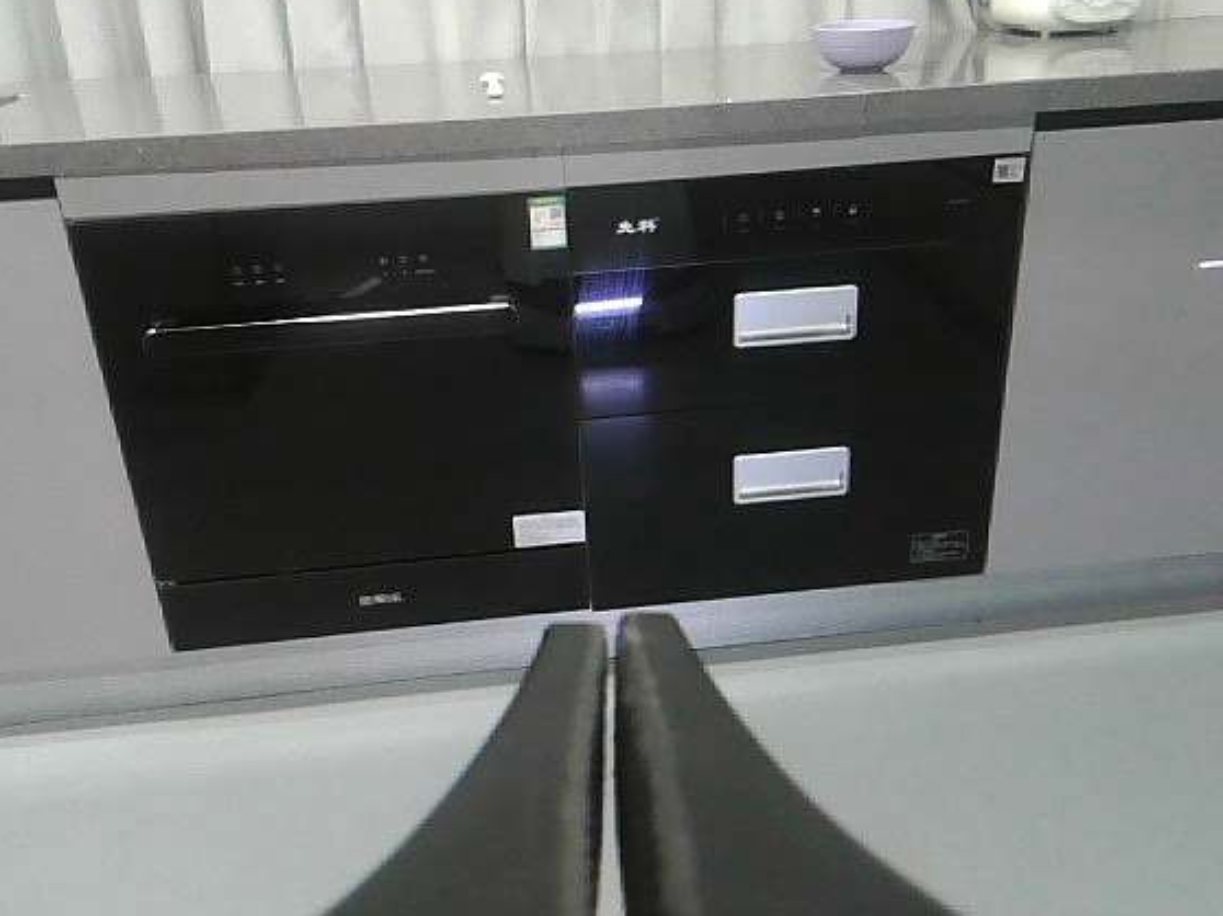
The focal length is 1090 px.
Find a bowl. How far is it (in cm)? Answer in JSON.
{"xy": [853, 44], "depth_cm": 141.4}
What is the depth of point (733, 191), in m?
1.344
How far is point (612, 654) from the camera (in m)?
0.106
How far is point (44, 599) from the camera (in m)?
1.461
